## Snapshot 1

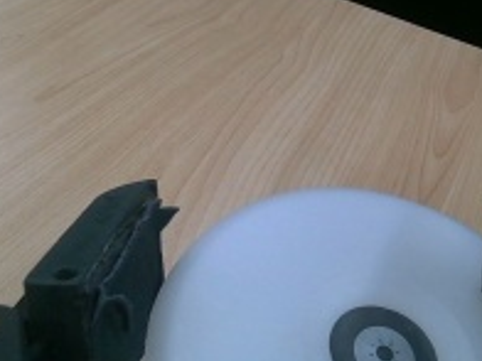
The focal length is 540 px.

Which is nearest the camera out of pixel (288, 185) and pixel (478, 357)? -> Pixel (478, 357)
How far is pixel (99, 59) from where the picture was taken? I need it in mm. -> 357 millimetres
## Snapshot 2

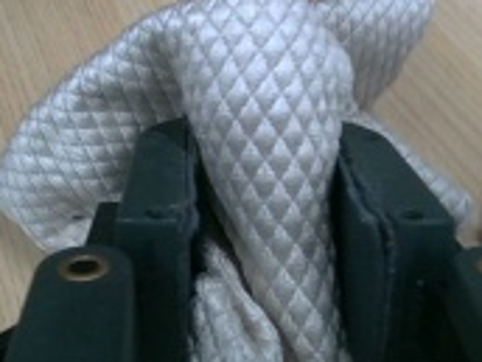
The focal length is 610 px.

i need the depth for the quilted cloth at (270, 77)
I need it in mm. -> 79 millimetres
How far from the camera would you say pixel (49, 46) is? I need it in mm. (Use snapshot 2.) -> 146 millimetres
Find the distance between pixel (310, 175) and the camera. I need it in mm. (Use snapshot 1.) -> 304 millimetres
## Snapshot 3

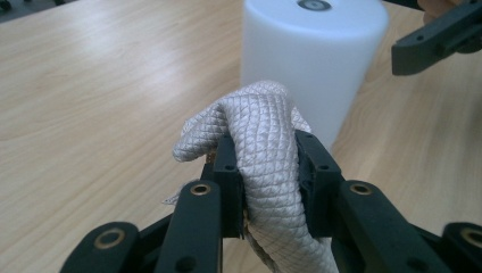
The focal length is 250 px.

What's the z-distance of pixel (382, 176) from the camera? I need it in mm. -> 209 millimetres
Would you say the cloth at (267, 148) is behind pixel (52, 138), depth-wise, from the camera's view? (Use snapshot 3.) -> No
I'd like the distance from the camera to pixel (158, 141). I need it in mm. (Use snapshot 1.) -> 306 millimetres
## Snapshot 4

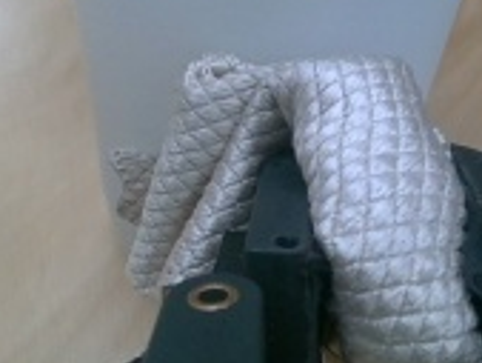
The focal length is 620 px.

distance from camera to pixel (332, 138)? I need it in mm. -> 84 millimetres
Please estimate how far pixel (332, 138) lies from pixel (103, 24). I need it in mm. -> 58 millimetres
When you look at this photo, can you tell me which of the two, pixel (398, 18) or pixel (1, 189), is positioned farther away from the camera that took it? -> Pixel (1, 189)
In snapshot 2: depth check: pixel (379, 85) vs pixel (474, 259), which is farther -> Pixel (379, 85)
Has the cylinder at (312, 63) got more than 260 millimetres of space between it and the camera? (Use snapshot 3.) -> No
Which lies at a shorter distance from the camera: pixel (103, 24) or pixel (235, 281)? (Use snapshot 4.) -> Pixel (235, 281)
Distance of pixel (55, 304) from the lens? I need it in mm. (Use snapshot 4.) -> 180 millimetres
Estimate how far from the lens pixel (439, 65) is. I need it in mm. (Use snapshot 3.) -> 324 millimetres
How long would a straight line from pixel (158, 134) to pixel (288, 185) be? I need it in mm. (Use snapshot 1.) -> 81 millimetres
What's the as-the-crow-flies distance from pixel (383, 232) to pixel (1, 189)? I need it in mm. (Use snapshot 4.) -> 156 millimetres
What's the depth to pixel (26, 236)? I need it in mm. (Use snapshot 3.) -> 168 millimetres
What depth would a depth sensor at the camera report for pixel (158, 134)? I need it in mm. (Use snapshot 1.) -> 311 millimetres
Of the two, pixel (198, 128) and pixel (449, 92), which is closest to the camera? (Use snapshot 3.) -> Pixel (198, 128)
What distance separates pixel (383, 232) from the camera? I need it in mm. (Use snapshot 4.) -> 77 millimetres
